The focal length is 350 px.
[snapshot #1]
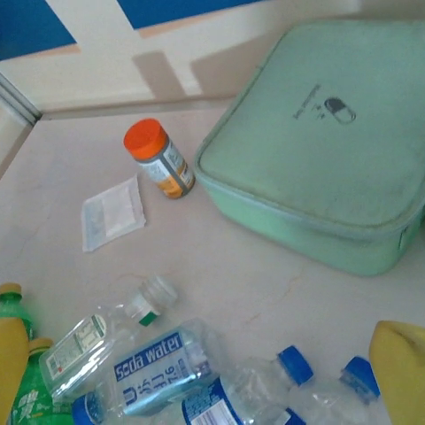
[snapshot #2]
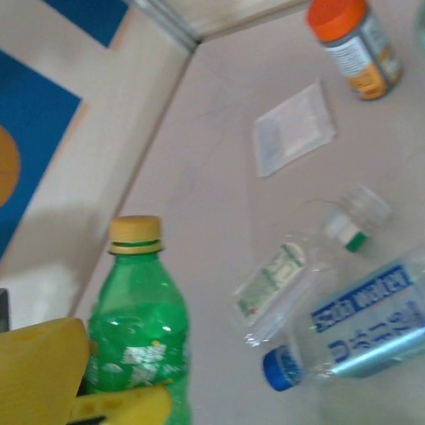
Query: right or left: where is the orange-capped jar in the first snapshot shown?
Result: left
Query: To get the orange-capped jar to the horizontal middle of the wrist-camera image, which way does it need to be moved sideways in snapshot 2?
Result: left
